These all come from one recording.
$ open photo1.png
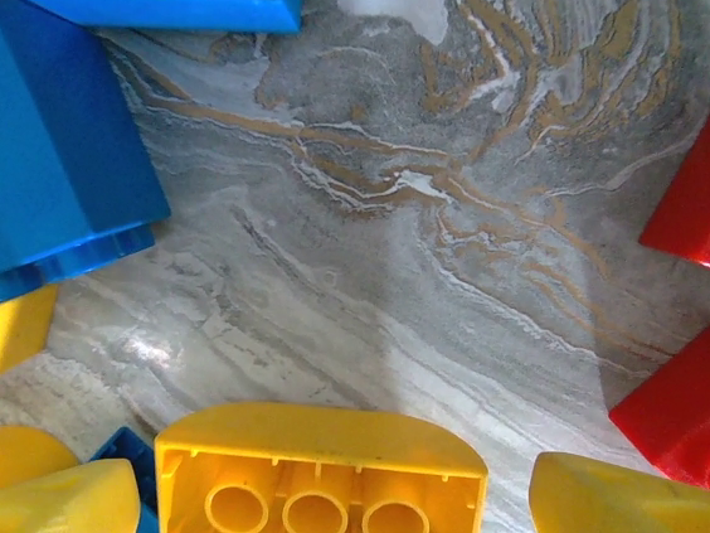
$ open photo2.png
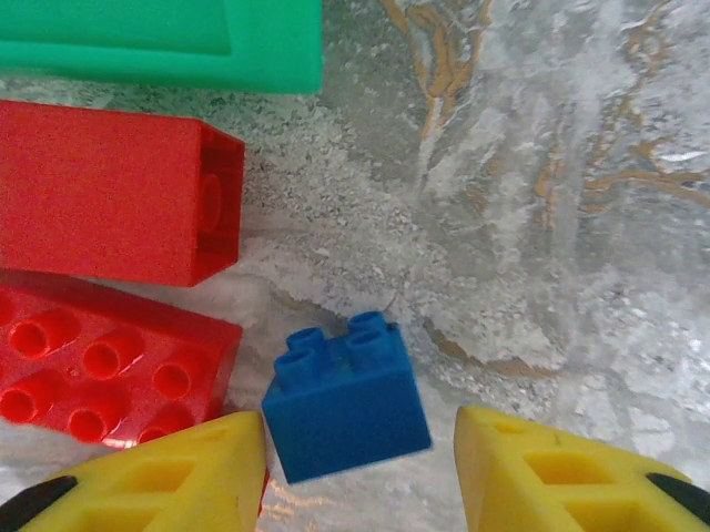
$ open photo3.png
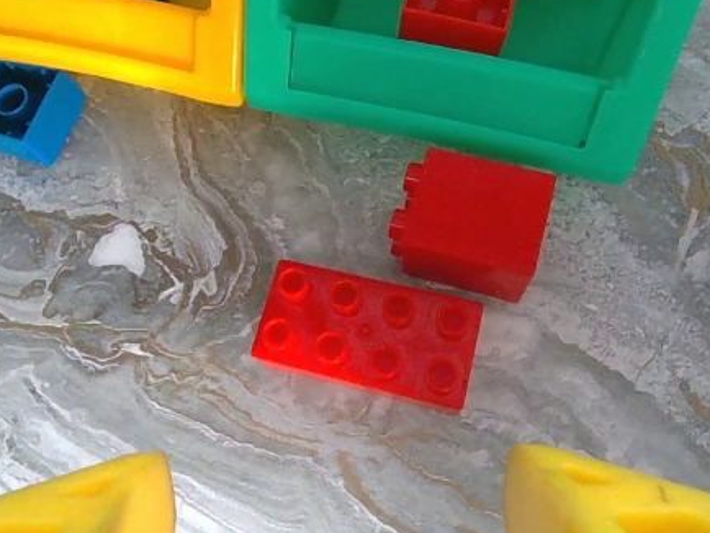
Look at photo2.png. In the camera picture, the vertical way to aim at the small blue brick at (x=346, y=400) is up.
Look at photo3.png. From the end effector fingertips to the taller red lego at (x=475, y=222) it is 0.105m.
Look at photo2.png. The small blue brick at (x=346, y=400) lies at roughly 0.086m from the camera.
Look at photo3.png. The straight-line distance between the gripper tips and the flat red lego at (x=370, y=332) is 0.094m.
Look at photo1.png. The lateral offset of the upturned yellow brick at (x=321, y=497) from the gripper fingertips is 0.003m left.
